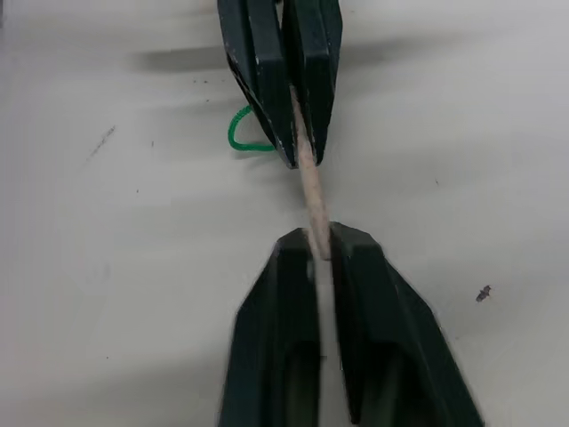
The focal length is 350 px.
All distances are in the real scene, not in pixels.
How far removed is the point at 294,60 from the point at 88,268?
0.094 metres

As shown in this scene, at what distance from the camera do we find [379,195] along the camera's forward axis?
12.7 cm

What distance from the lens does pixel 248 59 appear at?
0.093 m

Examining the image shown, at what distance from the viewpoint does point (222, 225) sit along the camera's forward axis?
12.6cm

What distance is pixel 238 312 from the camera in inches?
2.73

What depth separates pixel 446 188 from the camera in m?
0.131

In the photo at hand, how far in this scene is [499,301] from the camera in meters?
0.115

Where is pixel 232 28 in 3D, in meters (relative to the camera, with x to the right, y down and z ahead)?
(-0.014, -0.050, 0.095)

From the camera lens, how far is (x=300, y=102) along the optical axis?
0.338 feet

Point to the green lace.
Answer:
(240, 146)

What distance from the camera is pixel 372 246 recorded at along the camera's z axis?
76 mm

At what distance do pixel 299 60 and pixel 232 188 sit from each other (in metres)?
0.054

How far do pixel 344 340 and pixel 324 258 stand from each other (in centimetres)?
2.6

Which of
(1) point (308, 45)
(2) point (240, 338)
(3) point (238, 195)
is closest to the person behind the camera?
(2) point (240, 338)

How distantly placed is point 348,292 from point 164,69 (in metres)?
0.132

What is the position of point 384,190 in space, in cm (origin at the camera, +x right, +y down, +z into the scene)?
(3.7, -0.7, 12.8)

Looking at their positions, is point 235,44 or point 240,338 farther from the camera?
point 235,44

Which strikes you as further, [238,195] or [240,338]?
[238,195]
